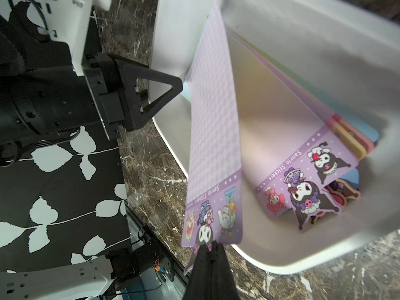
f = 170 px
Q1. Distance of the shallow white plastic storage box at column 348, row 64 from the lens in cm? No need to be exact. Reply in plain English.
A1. The camera is 12 cm from the shallow white plastic storage box at column 348, row 64.

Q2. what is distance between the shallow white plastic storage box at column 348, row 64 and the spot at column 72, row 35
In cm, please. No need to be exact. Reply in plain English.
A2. It's about 21 cm.

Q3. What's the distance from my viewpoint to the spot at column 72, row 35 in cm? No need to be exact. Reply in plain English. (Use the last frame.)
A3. Its depth is about 14 cm.

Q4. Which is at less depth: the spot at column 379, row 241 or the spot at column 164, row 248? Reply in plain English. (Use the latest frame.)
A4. That's the spot at column 379, row 241.

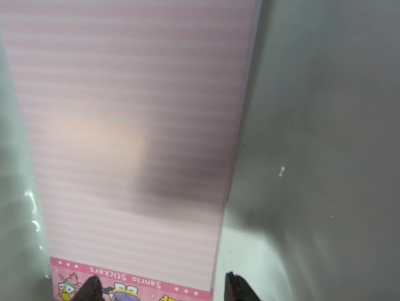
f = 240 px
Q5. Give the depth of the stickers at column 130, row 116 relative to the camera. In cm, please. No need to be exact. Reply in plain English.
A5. Somewhere near 10 cm.

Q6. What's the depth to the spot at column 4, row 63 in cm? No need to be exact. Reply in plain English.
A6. Looks like 9 cm.

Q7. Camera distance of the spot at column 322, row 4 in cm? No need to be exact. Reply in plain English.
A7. 8 cm, roughly.

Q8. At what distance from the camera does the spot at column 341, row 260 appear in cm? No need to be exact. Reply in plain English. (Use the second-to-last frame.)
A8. The depth is 14 cm.

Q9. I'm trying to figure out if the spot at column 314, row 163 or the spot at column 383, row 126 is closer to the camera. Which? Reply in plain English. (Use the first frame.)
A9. Closer: the spot at column 383, row 126

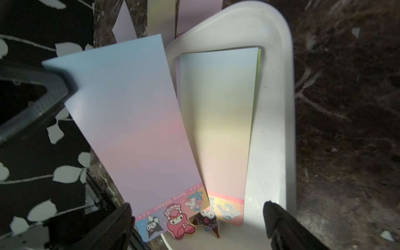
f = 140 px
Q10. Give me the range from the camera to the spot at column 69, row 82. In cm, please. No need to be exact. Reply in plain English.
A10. Depth: 11 cm.

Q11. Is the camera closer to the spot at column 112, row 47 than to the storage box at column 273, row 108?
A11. yes

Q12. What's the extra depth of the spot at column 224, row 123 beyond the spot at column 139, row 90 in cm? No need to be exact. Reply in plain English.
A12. Something like 4 cm.

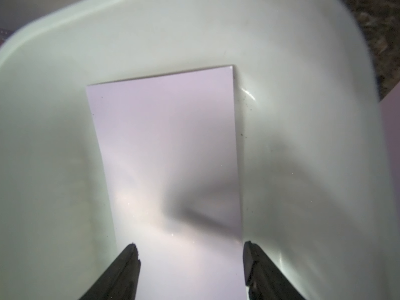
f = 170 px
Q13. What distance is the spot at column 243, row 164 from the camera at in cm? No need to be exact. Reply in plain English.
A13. That's 12 cm.

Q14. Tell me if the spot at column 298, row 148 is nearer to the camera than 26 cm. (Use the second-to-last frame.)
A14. yes

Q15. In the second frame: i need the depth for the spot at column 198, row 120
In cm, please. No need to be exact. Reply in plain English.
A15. 10 cm from the camera.

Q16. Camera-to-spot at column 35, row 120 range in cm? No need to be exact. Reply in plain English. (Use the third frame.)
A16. Roughly 11 cm from the viewpoint.

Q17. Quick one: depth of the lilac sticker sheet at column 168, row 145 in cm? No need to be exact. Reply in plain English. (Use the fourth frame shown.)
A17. Its depth is about 11 cm.

